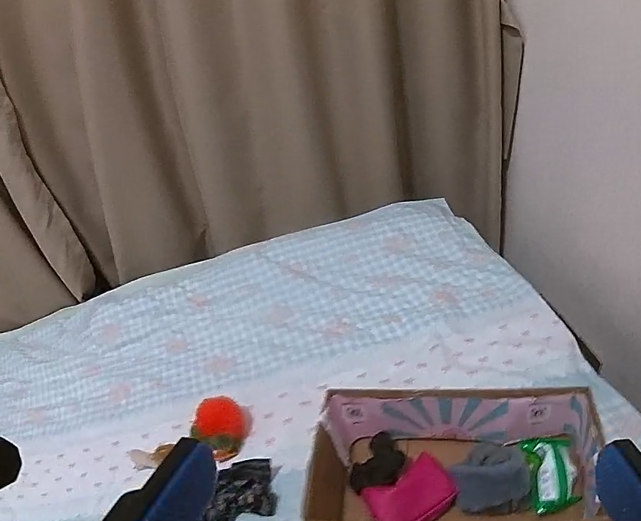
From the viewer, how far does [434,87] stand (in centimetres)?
89.3

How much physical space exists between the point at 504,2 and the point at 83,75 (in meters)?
0.819

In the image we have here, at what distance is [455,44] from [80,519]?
1.066 meters

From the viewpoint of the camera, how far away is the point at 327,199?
3.277 ft

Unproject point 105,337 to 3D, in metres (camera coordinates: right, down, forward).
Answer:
(-0.417, 0.133, 0.785)

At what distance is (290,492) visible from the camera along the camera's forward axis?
19.42 inches

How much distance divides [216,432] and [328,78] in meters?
0.683

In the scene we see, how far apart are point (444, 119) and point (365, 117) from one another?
7.00 inches

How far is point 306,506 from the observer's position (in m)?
0.391

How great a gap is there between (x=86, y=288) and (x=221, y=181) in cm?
41.5

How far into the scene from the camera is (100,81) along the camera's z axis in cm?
76.6

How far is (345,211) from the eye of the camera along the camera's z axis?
1.035 meters

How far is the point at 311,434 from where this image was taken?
21.87 inches

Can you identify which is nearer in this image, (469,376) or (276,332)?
(469,376)

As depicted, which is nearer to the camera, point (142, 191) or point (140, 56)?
point (140, 56)

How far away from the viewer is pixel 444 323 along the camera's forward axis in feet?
2.187

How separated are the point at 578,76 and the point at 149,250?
0.924 metres

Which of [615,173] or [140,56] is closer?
[615,173]

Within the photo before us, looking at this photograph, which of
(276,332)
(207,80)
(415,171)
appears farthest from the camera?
(415,171)

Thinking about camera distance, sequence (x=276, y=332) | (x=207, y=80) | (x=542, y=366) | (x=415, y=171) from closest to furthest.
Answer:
(x=542, y=366) < (x=276, y=332) < (x=207, y=80) < (x=415, y=171)

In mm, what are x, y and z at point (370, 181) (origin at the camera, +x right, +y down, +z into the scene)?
(107, -176, 994)

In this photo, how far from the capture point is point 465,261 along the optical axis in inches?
30.41

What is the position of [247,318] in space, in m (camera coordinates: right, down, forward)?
(-0.125, 0.096, 0.758)
